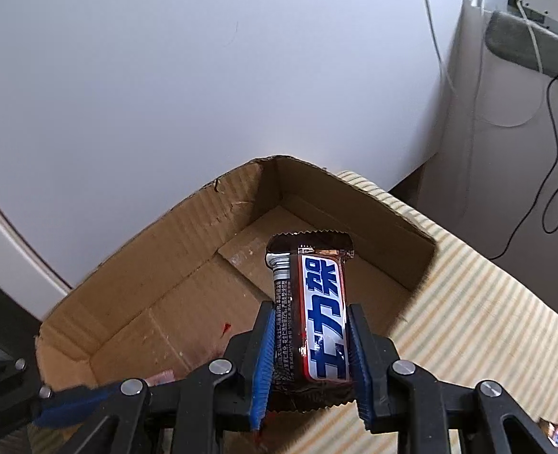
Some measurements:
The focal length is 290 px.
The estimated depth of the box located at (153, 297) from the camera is 9.0 in.
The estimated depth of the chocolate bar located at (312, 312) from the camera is 4.2 in.
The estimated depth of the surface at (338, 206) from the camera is 9.1 in.
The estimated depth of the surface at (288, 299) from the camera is 4.4 in.
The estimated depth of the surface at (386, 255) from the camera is 8.3 in.
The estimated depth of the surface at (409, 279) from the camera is 7.9 in.
